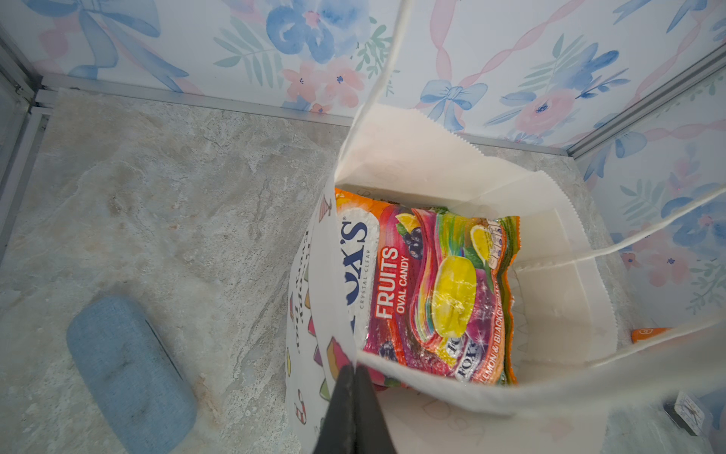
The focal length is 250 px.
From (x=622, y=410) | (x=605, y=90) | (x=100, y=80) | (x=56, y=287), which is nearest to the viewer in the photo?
(x=56, y=287)

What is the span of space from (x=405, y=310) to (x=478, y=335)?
52 mm

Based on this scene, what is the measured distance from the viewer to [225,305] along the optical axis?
320mm

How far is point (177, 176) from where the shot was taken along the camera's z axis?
35.7 centimetres

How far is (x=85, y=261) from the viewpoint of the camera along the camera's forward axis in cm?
29.3

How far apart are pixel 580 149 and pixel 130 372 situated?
3.518 feet

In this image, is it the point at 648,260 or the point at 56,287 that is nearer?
the point at 56,287

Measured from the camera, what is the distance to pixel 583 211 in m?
0.684

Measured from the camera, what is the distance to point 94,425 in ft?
0.822

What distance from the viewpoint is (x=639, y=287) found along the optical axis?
0.629 metres

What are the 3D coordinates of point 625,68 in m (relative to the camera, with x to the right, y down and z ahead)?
(0.559, -0.319, 0.529)

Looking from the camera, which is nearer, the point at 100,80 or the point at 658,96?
the point at 100,80

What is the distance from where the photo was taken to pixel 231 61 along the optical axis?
1.303ft

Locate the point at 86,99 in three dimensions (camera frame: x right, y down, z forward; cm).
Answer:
(-38.2, -17.4, 35.7)

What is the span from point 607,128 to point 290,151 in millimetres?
843

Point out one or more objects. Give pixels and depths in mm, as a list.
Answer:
- blue case [129, 373]: 245 mm

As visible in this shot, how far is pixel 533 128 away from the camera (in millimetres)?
659

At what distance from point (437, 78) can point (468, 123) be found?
0.563 feet
